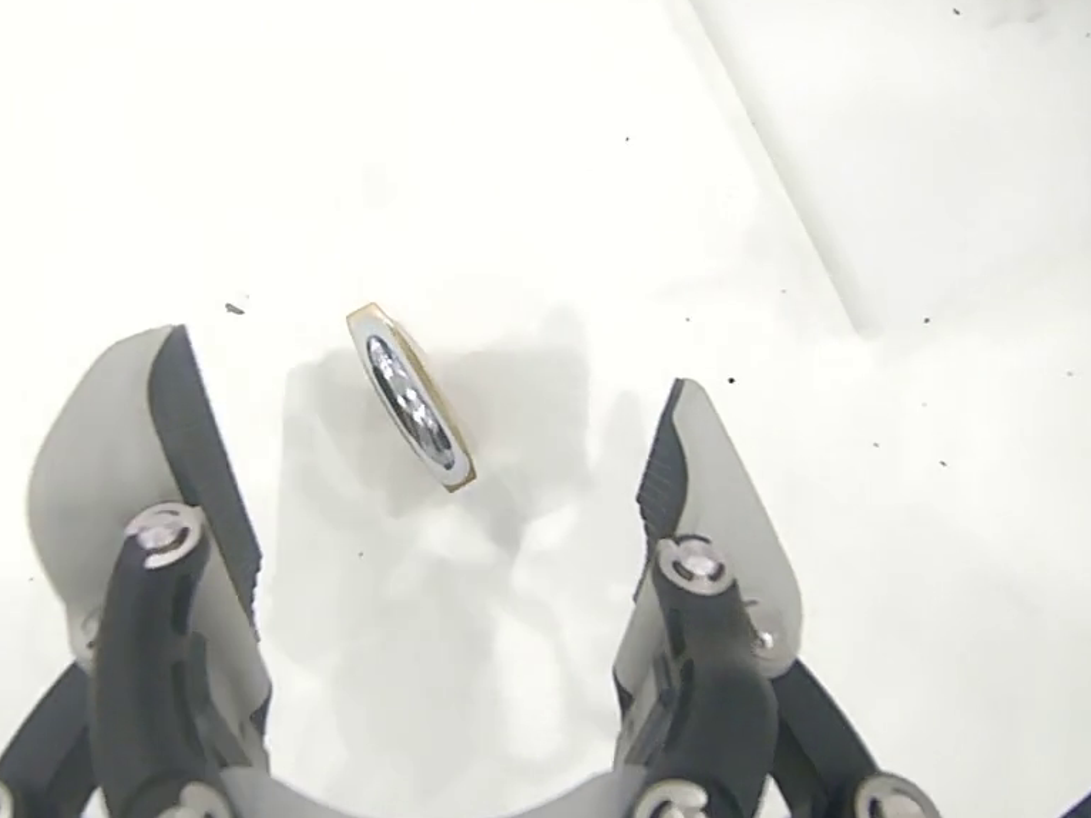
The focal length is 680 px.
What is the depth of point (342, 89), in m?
0.179
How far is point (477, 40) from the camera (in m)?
0.180
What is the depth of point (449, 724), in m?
0.186
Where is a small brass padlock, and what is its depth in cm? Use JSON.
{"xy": [413, 401], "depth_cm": 15.0}
